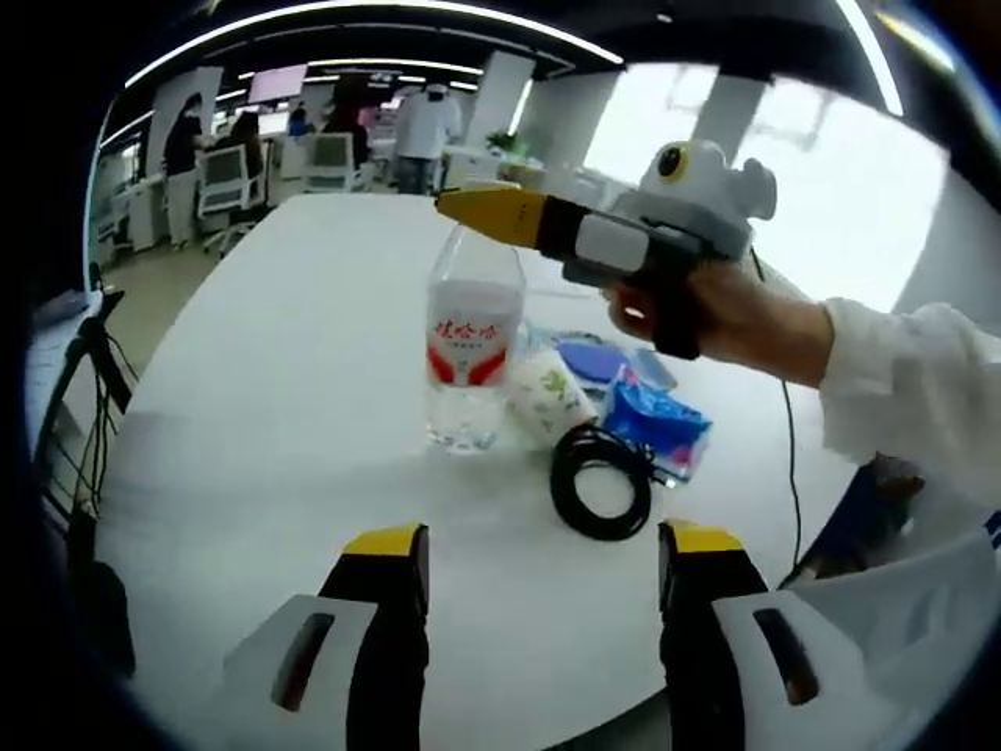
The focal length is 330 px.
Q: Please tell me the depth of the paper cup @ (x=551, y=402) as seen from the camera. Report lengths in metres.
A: Approx. 0.292m
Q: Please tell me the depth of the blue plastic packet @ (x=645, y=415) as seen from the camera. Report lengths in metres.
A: Approx. 0.348m
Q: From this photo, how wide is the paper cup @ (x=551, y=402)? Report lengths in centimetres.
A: Approx. 6.2cm
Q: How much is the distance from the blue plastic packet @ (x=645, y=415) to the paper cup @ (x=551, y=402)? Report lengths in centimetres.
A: Approx. 12.1cm
